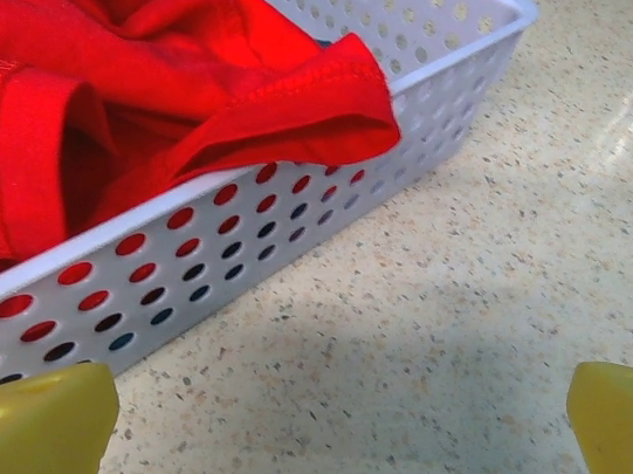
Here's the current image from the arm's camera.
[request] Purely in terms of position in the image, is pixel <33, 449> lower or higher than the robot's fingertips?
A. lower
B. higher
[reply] A
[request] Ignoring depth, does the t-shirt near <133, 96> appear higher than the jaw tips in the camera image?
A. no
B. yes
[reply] B
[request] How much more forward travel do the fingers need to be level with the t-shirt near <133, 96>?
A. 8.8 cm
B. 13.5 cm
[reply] A
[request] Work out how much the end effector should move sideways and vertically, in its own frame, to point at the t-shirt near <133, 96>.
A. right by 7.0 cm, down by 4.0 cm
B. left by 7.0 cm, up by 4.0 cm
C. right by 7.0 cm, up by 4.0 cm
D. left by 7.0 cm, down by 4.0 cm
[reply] B
